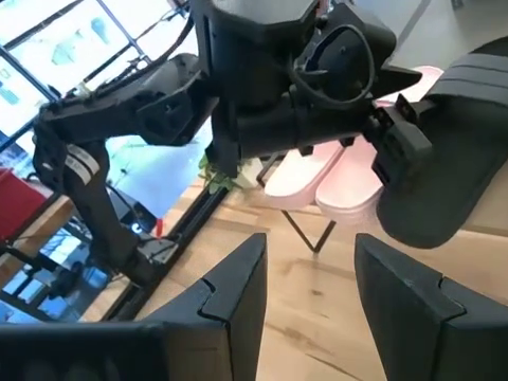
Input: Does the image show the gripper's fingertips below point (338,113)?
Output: Yes.
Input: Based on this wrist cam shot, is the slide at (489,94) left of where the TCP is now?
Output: No.
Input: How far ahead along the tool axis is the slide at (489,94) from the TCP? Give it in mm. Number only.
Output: 224
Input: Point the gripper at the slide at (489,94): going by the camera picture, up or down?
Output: up
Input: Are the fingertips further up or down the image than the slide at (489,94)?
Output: Down.
